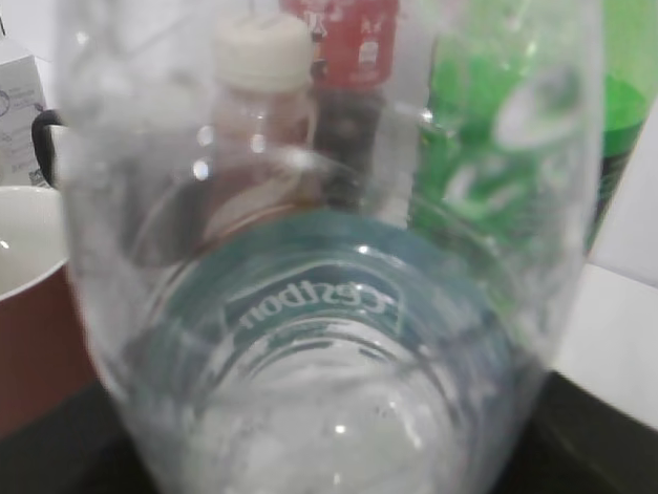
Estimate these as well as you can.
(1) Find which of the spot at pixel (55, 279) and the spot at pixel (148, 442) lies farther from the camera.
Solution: The spot at pixel (55, 279) lies farther out.
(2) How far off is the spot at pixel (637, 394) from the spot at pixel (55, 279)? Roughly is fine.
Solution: Roughly 0.25 m.
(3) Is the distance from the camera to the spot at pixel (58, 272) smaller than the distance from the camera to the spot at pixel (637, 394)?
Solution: yep
